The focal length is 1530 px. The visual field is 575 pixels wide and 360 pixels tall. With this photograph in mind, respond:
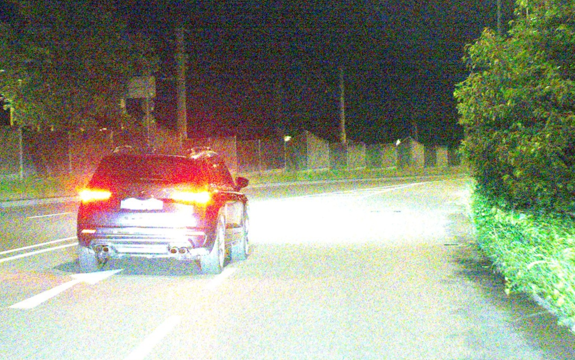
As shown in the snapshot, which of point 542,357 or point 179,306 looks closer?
point 542,357

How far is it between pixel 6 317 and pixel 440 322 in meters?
4.03

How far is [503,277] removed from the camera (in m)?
19.8

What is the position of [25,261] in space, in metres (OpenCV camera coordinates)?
(-3.58, 1.10, 20.91)

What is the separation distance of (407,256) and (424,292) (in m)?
6.23

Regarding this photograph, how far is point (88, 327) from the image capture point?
528 inches

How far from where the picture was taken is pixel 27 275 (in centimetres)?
1856

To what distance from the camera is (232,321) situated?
554 inches

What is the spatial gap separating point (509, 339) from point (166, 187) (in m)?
6.05

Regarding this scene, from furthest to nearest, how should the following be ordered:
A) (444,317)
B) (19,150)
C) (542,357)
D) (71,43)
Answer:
(71,43), (19,150), (444,317), (542,357)

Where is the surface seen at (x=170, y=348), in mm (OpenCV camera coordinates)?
(-921, 1318, 12086)

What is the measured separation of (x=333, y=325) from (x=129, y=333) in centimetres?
197

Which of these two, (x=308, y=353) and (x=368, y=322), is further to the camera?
(x=368, y=322)

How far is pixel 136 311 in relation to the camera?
14.8 m

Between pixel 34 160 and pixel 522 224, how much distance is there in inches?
1298

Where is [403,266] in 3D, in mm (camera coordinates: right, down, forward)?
(1654, 1208, 21770)

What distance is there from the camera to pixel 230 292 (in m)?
16.9

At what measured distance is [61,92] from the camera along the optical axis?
49.6 meters

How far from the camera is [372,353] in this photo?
12.0 m

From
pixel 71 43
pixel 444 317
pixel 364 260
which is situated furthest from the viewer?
pixel 71 43

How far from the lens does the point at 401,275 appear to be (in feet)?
64.5

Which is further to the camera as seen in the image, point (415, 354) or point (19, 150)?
point (19, 150)

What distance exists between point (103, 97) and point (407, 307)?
3847 cm
